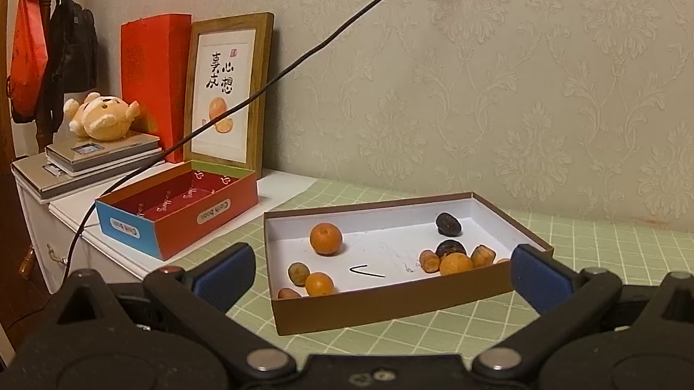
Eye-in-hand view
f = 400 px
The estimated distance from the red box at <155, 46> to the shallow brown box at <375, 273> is 78.1 cm.
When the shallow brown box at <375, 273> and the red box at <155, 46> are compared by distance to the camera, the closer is the shallow brown box.
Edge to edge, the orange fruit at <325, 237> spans 4.4 cm.
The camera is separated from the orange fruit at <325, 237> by 50.6 cm.
